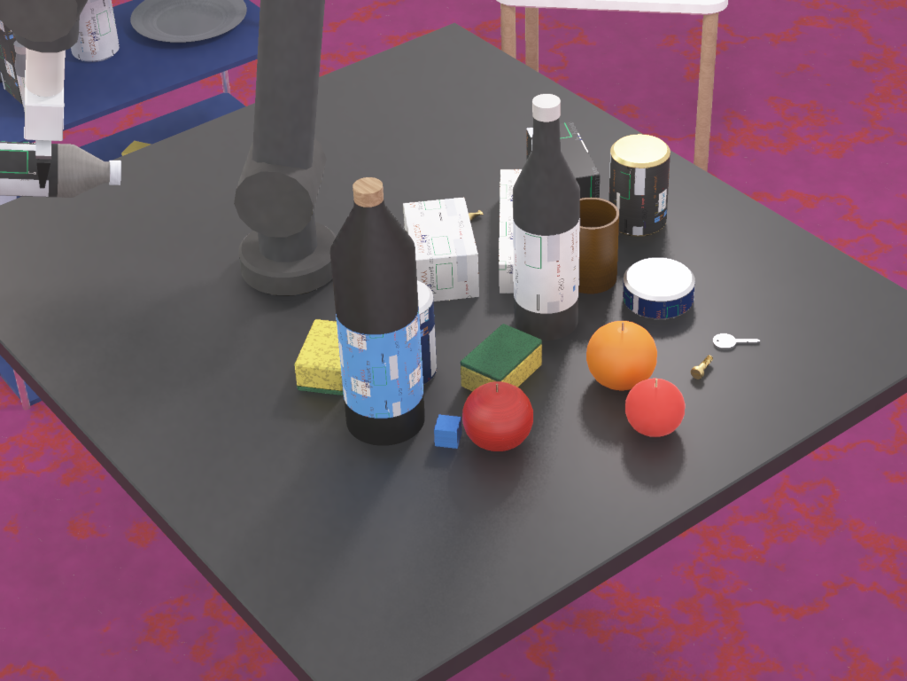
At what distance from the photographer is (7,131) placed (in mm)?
2760

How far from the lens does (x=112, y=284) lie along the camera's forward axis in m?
2.12

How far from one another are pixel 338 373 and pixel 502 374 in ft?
0.60

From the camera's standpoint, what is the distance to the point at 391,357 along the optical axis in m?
1.80

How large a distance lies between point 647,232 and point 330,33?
6.730 feet

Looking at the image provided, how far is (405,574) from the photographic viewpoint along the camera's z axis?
1720mm

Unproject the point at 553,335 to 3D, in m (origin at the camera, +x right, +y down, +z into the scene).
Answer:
(0.117, -0.006, 2.001)

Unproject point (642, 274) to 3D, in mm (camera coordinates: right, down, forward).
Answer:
(226, -79, 2041)

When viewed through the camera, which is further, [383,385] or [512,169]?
[512,169]

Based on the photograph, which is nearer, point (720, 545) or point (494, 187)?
point (494, 187)

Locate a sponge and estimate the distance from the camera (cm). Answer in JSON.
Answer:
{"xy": [501, 358], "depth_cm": 192.2}

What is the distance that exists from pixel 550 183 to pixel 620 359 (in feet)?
0.69

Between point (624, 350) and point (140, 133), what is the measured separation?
160.1cm

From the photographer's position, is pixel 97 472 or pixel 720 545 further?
pixel 97 472

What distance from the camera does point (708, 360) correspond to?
195.0cm

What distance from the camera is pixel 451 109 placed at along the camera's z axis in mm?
2419

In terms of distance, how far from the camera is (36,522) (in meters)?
2.79

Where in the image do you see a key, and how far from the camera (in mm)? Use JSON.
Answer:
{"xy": [730, 341], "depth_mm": 1986}

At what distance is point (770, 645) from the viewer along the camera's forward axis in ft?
8.31
